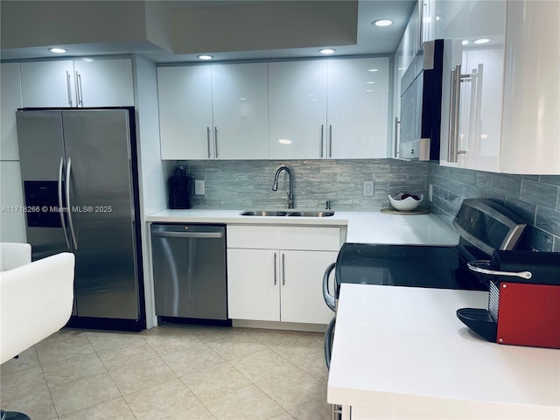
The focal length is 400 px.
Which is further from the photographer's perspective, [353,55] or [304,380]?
[353,55]

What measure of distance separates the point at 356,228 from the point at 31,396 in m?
2.11

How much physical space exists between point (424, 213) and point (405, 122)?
120 centimetres

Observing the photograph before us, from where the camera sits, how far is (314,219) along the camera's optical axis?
2.88 metres

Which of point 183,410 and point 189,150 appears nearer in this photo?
point 183,410

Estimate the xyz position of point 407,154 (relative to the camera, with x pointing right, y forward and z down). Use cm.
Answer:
(61, 191, -27)

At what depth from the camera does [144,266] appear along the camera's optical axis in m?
3.11

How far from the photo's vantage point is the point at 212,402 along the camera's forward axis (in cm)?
219

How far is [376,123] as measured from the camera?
3020 millimetres

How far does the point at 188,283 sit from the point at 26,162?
1.53m

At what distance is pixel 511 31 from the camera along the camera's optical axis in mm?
831

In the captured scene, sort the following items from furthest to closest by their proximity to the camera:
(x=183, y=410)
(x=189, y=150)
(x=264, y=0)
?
(x=189, y=150) → (x=264, y=0) → (x=183, y=410)

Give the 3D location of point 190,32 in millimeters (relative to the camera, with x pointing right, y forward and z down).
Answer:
(-653, 2920, -1291)

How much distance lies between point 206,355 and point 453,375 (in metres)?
2.17

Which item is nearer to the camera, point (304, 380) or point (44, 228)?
point (304, 380)

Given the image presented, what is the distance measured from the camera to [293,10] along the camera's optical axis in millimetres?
2773

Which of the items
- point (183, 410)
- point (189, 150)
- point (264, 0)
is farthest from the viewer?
point (189, 150)

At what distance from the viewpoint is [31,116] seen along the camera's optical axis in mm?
2984

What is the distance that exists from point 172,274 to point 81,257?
2.28 feet

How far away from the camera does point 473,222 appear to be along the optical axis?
165 centimetres

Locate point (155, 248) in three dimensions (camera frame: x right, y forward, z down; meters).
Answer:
(-0.97, 3.11, 0.30)

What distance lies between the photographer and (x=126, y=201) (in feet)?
9.73

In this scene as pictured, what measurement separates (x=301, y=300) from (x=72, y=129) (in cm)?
211
